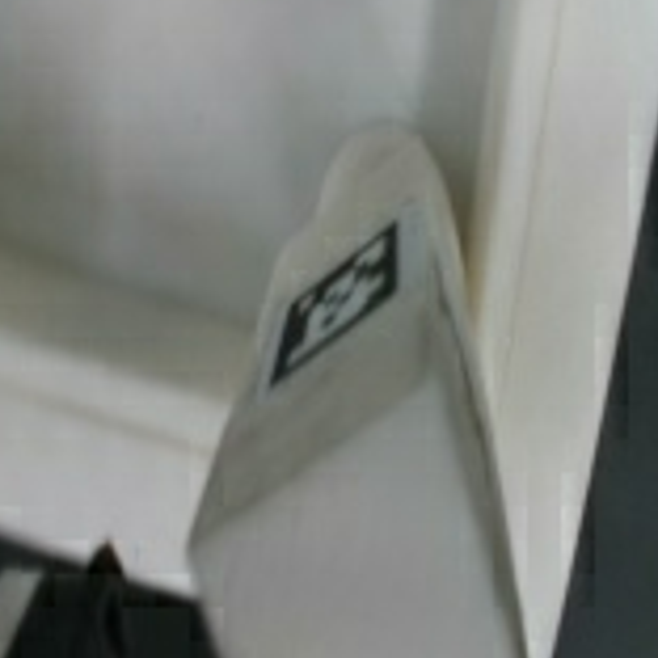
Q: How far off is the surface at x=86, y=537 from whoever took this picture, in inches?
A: 6 in.
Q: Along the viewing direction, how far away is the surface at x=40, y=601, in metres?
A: 0.08 m.
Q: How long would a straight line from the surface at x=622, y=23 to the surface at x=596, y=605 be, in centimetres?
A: 10 cm.
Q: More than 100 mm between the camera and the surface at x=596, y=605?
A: Yes.
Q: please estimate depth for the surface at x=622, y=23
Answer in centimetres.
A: 12 cm.
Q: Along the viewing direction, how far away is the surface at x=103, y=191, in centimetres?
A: 16 cm.
